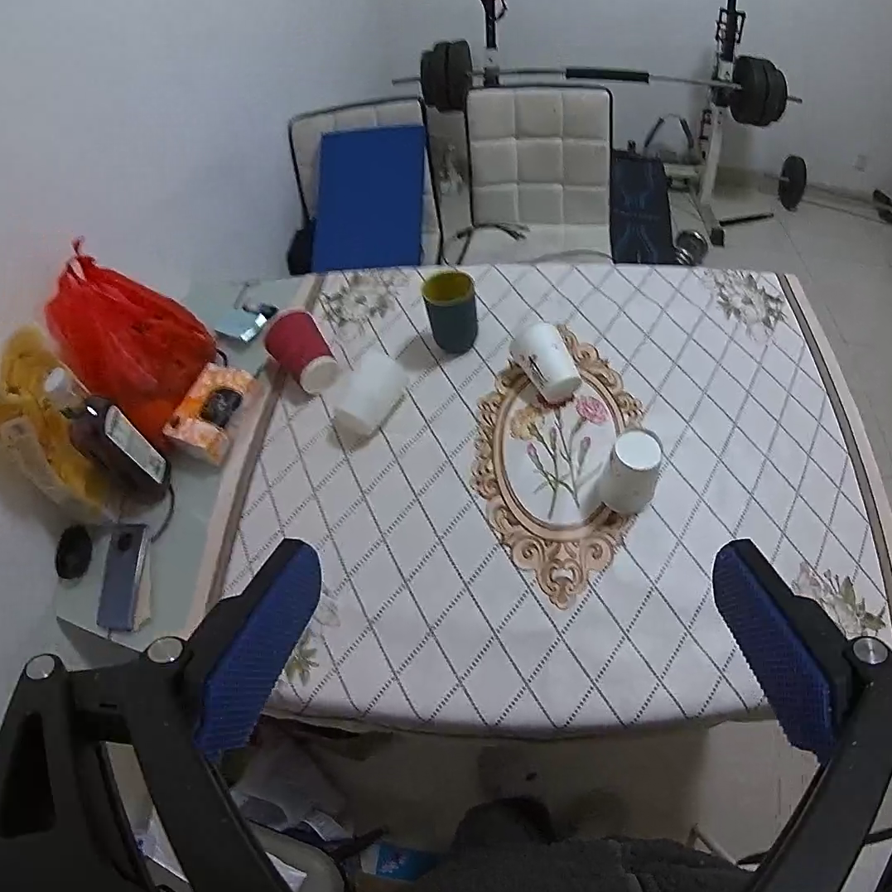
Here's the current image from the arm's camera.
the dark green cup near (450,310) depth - 67.1 centimetres
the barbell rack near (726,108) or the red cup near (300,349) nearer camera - The red cup
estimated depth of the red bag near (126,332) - 57.3 centimetres
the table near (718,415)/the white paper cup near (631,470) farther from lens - The table
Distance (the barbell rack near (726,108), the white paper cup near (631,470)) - 215.0 centimetres
